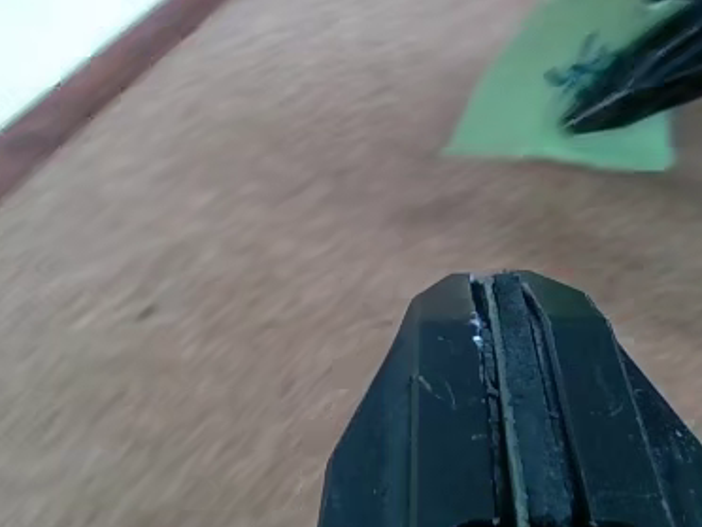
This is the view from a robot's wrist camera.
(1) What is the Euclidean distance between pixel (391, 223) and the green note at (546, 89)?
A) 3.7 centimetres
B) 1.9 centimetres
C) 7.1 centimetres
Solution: C)
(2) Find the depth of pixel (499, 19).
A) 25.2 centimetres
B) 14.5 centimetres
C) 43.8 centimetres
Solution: A)
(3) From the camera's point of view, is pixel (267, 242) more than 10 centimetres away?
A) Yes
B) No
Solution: A)
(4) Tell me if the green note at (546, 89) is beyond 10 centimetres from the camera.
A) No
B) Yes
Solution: B)
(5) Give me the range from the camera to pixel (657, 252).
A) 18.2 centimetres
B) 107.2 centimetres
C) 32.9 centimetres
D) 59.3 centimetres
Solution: A)
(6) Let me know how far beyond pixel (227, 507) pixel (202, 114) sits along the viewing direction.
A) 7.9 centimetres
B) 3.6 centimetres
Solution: A)
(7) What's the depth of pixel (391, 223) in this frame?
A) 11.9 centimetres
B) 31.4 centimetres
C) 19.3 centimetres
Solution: C)
